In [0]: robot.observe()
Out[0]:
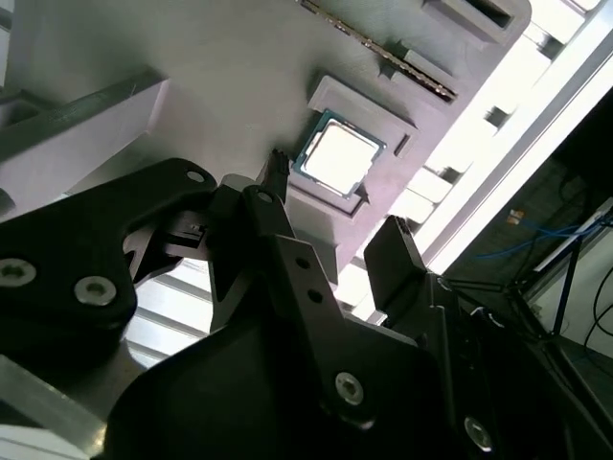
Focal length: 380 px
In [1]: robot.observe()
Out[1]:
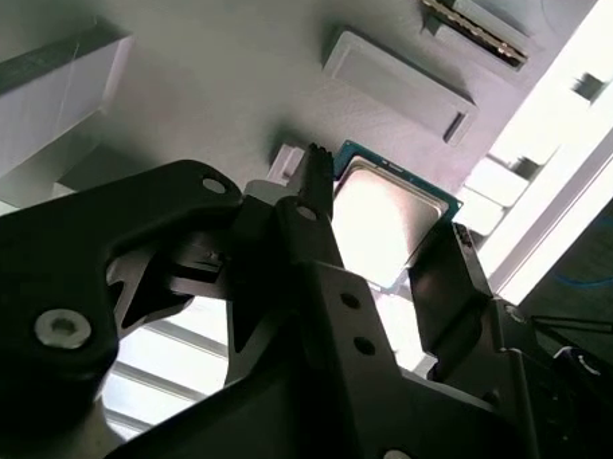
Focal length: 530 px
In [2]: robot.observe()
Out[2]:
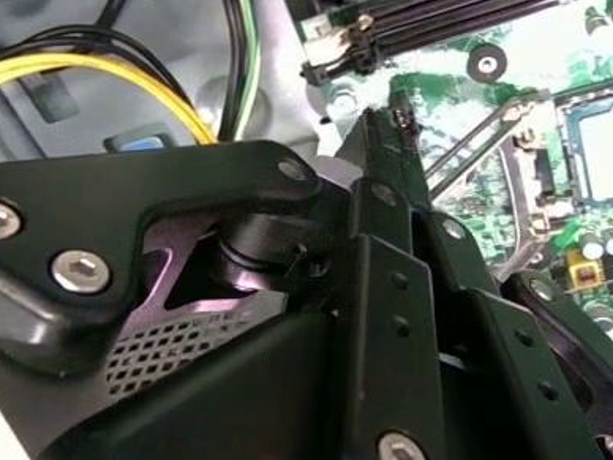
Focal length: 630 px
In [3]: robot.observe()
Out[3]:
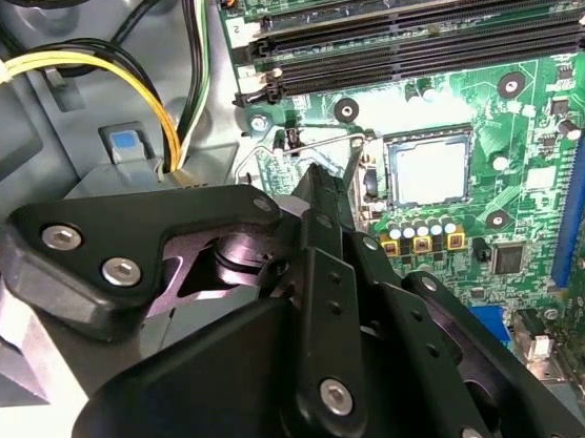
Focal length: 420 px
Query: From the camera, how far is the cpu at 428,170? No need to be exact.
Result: Maybe 8 inches.
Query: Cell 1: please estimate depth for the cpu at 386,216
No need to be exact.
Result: Estimated at 6 inches.
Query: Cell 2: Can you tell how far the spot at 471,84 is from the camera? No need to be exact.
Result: 7 inches from the camera.
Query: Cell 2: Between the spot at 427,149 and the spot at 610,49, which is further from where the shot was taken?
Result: The spot at 427,149 lies farther out.
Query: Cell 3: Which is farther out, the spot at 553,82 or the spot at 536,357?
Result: The spot at 536,357 is the more distant one.
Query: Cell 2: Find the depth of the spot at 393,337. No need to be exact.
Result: 3 inches, roughly.
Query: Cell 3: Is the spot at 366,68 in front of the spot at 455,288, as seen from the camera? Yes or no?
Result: yes
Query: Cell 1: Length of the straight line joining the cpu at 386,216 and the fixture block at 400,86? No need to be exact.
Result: Straight line: 3 inches.
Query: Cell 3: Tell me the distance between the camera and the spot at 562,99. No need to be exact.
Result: Roughly 8 inches from the viewpoint.
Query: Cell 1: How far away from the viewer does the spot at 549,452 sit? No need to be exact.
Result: 3 inches or so.
